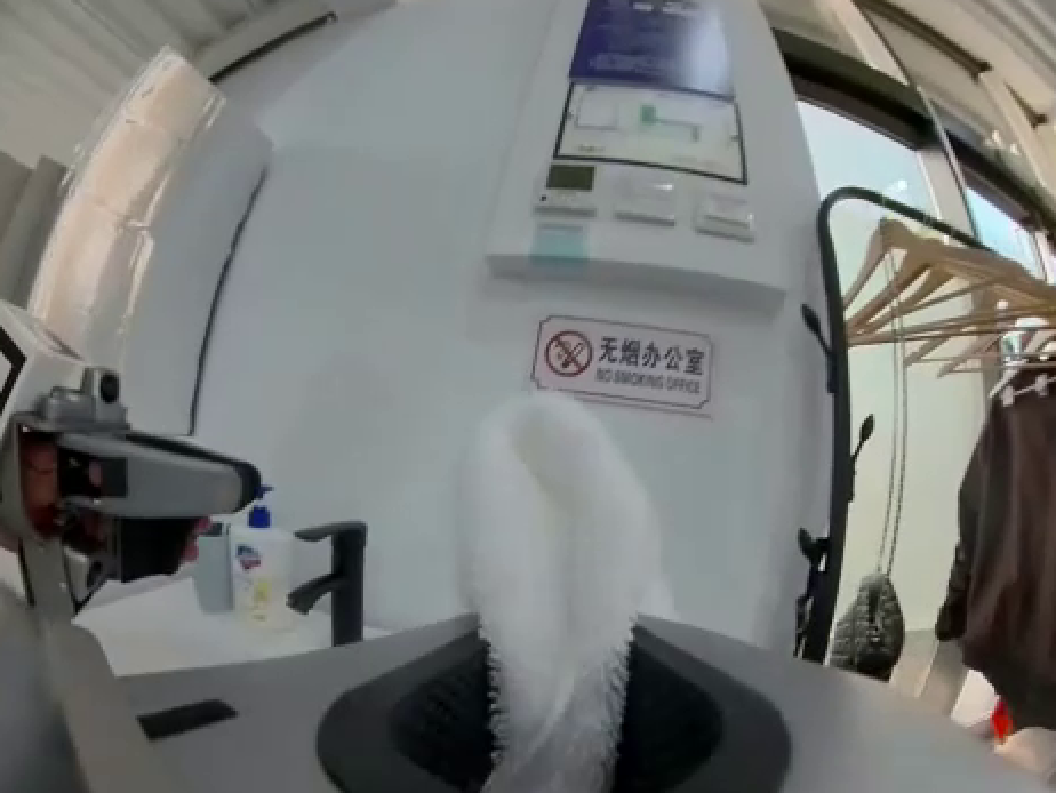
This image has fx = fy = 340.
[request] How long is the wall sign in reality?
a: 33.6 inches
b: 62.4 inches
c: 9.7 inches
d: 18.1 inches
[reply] c: 9.7 inches
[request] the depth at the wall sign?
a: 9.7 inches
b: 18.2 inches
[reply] b: 18.2 inches
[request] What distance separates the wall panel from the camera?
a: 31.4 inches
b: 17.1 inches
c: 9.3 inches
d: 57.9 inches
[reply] b: 17.1 inches
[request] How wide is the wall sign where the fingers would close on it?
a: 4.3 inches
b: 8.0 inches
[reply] a: 4.3 inches
